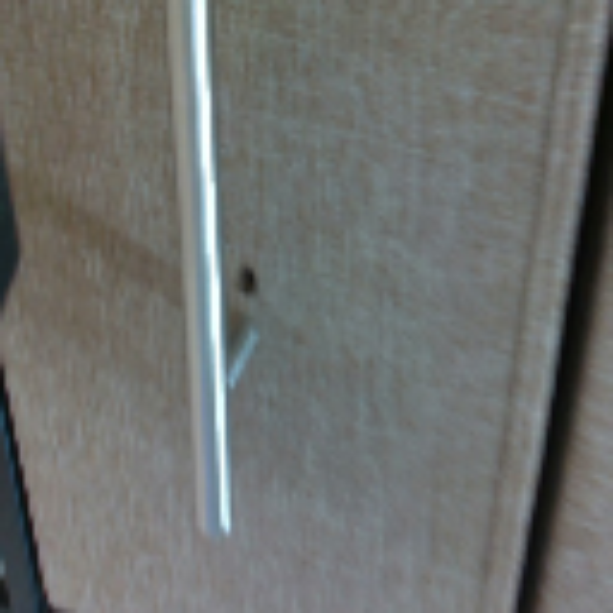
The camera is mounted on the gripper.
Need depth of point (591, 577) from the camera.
0.189 m
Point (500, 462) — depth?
0.180 m
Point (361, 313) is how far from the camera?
0.176 m
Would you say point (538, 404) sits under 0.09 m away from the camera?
No
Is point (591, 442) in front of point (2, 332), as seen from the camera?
Yes
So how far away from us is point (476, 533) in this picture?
0.190 m
